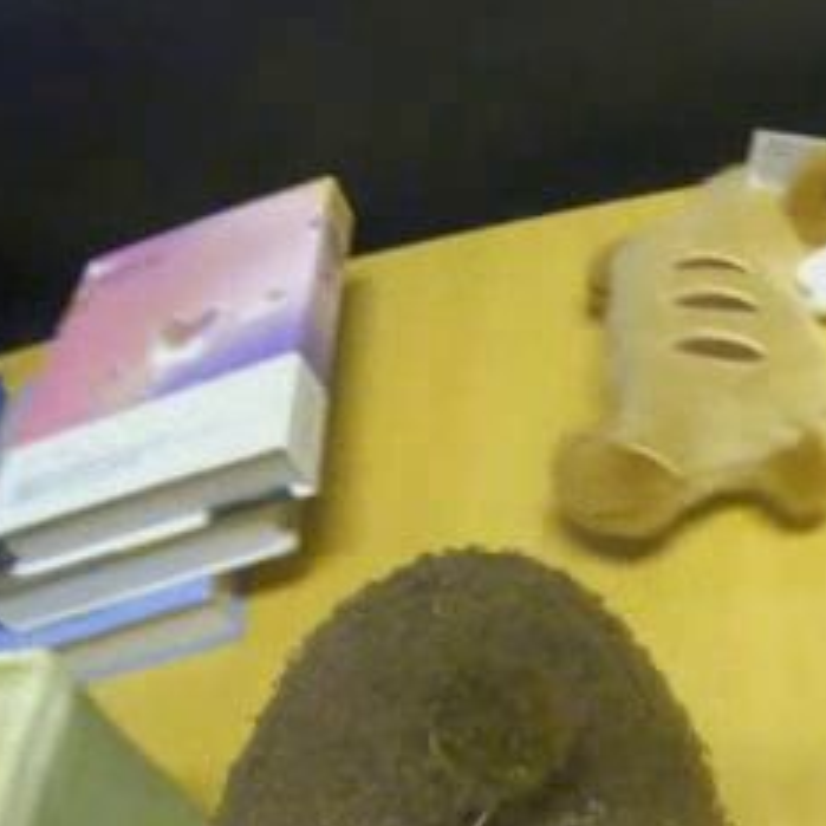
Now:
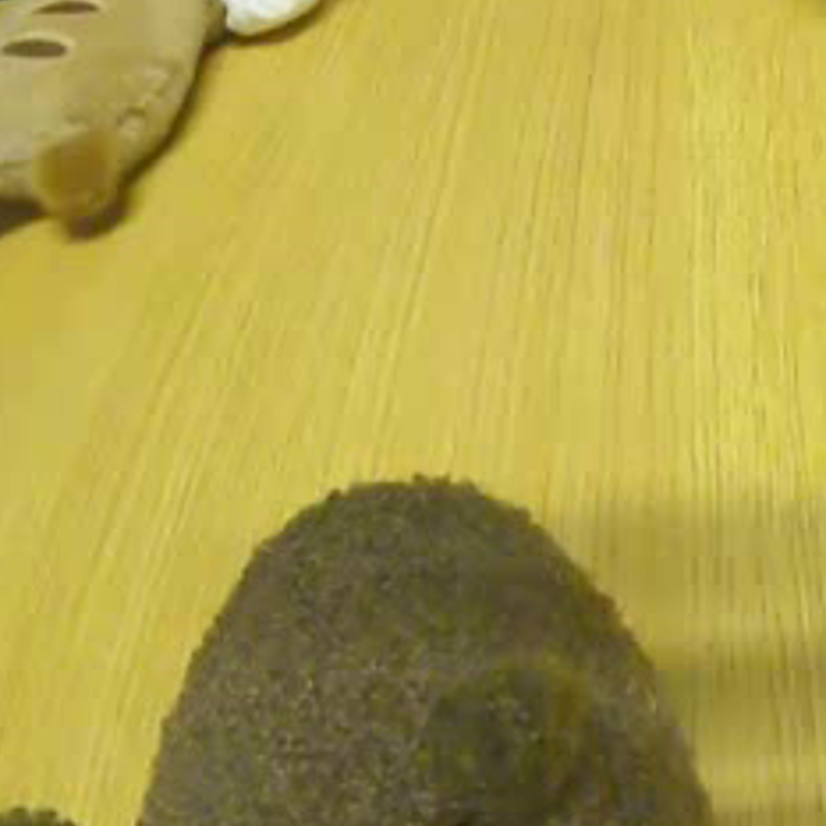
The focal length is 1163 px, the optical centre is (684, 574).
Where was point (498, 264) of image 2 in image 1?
out of view
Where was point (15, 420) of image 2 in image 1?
out of view
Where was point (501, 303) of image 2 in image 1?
out of view
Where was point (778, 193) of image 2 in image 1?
out of view
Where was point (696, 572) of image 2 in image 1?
out of view
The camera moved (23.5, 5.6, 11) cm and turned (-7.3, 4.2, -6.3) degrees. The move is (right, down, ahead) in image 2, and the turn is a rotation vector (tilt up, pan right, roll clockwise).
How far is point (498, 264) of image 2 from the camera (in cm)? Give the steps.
Match in image 1: out of view, so can't triangulate
Depth by eye ≈ 32.0 cm
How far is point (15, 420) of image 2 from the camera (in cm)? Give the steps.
Match in image 1: out of view, so can't triangulate
Depth by eye ≈ 30.4 cm
